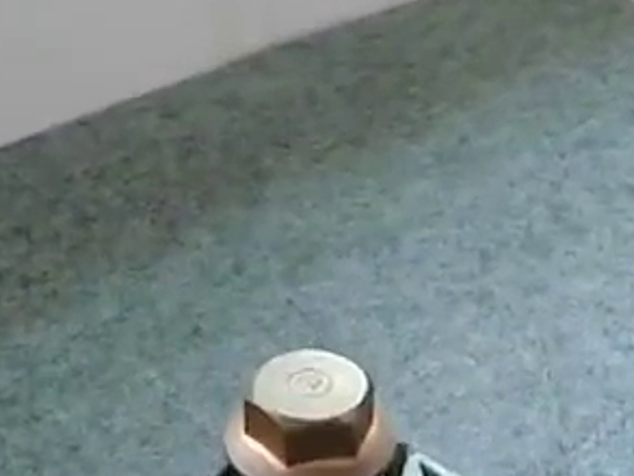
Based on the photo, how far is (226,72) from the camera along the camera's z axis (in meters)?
0.563

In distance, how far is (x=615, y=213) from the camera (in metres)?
0.490

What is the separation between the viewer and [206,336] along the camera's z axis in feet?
1.311

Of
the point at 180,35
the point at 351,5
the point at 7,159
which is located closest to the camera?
the point at 7,159

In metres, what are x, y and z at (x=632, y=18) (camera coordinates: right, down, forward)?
(0.204, -0.141, 0.653)

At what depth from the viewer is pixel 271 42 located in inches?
22.53

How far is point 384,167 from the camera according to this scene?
50.7cm

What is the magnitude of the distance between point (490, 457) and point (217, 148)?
224 millimetres

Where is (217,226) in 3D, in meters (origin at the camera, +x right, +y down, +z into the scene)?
(-0.046, -0.005, 0.457)

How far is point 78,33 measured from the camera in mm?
479

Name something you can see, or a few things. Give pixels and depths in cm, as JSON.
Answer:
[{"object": "bolt", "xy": [310, 416], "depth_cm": 10.7}]

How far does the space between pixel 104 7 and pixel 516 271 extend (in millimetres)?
233

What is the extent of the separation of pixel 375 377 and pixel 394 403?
0.015 meters

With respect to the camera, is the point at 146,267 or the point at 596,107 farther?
the point at 596,107

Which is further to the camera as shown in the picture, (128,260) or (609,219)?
(609,219)

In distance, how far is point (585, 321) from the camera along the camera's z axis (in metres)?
0.427

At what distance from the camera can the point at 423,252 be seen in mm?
457

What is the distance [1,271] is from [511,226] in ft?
0.780
